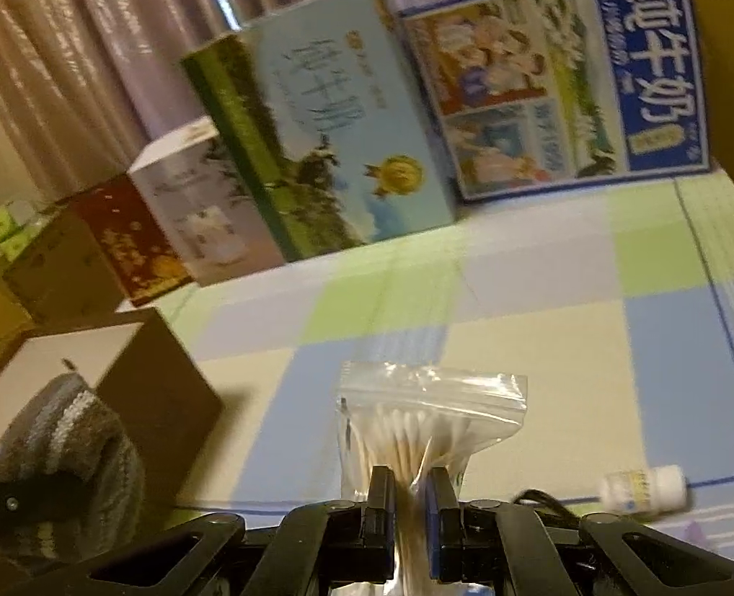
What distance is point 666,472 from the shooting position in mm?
246

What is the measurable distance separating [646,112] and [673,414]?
0.320 m

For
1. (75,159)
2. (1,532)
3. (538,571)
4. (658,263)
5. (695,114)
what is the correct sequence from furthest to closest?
(75,159) > (695,114) > (658,263) > (1,532) > (538,571)

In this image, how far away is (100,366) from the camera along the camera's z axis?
0.503m

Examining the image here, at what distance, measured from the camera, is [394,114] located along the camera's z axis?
50.1 centimetres

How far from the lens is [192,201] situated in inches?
23.50

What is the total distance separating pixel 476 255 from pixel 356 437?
387mm

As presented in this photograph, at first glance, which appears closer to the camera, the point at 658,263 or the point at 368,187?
the point at 658,263

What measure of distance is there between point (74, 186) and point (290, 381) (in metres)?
1.730

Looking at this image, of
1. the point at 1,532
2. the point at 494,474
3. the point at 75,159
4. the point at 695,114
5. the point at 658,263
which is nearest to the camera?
the point at 1,532

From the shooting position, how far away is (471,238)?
0.535 meters

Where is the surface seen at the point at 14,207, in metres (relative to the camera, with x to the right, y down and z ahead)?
(-0.986, -0.274, 1.253)

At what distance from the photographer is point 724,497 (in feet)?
0.778

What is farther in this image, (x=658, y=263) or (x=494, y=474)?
(x=658, y=263)

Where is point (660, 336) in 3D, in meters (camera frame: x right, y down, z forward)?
(0.211, 0.024, 0.347)

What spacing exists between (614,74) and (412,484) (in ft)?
1.549

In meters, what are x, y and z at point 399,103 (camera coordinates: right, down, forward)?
(0.028, -0.187, 0.493)

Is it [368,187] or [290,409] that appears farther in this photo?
[368,187]

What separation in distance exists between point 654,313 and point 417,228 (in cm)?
28.0

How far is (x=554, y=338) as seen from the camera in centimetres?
38.7

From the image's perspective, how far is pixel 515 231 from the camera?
20.27 inches

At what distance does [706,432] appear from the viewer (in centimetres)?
27.3

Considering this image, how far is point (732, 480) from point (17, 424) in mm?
368
